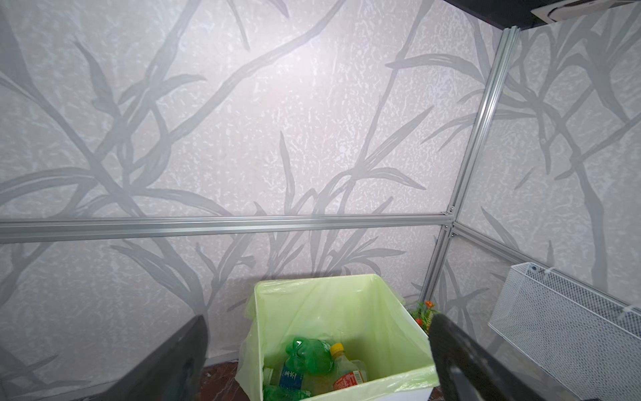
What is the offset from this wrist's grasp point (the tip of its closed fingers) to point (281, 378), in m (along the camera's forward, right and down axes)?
(0.379, -0.078, 0.300)

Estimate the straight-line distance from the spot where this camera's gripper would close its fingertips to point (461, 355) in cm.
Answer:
5.2

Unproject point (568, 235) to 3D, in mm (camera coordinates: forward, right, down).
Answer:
(561, 623, 84)

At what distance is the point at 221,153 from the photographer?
491 millimetres

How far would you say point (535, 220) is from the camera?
61.9 centimetres

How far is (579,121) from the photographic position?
543 millimetres

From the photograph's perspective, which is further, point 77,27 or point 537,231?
point 537,231

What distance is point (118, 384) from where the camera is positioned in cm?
6.1

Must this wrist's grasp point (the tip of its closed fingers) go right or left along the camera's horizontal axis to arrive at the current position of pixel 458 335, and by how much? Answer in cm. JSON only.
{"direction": "right", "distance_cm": 4.9}

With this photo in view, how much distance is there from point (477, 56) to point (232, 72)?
69.0cm

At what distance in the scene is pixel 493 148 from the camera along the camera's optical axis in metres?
0.71

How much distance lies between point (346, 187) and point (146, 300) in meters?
0.56

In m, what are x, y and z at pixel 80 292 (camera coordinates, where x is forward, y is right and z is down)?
(0.470, -0.500, 0.181)

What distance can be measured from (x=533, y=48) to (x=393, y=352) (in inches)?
32.50

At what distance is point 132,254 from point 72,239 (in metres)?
0.10

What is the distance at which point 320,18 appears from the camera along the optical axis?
47.6 centimetres

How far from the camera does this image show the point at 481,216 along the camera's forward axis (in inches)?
29.18

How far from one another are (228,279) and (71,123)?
16.68 inches

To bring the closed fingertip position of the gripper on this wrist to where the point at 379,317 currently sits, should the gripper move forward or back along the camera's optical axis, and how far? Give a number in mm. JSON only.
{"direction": "forward", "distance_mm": 410}

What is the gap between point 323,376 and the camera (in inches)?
19.13

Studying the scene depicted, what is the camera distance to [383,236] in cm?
75.7

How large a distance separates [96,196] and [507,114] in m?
1.05

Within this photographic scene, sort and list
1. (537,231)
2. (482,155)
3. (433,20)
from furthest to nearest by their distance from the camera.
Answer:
(482,155) > (537,231) > (433,20)

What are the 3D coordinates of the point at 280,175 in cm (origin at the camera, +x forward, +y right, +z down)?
(55.7, -9.6, -5.5)

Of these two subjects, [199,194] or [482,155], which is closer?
[199,194]

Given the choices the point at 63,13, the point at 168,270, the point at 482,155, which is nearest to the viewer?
the point at 63,13

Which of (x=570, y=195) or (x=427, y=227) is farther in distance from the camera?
(x=427, y=227)
